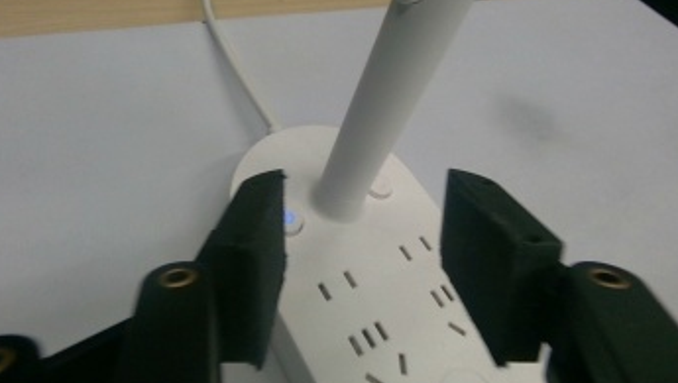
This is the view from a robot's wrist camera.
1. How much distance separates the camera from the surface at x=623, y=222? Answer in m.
About 0.301 m.
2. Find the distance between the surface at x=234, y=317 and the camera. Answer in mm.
About 75 mm.
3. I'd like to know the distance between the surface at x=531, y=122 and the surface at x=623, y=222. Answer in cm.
About 9.7 cm.
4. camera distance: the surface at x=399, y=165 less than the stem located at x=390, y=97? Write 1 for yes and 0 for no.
0
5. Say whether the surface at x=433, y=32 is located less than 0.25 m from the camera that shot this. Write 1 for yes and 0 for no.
1
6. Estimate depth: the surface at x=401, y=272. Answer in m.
About 0.189 m.
